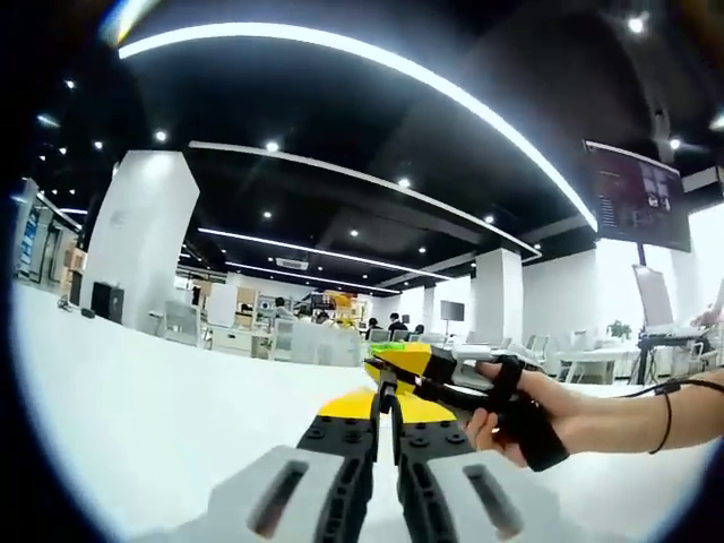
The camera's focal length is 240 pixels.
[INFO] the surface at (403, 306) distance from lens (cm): 565.3
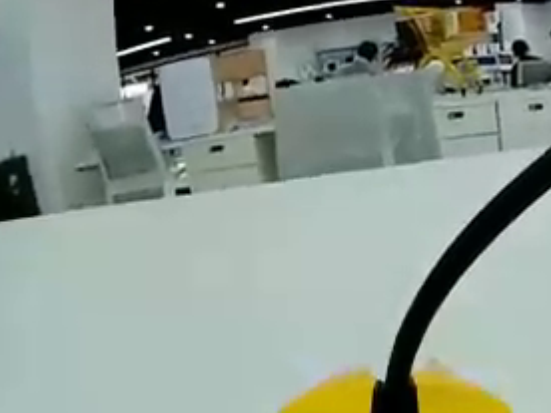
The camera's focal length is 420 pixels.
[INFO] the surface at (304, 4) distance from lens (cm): 494.2
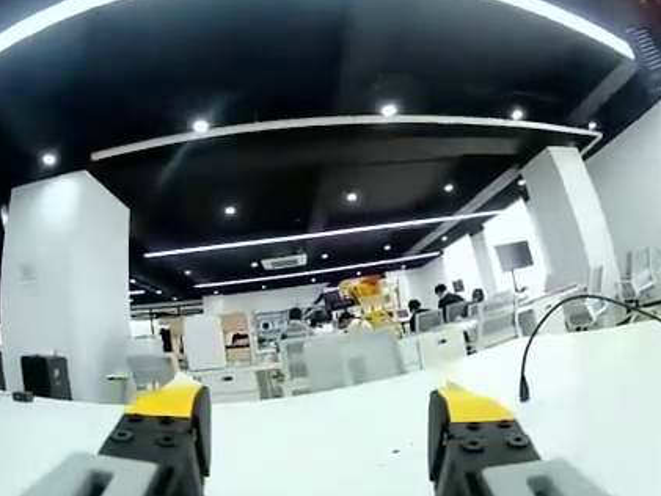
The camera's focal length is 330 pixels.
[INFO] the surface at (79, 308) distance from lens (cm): 203.9
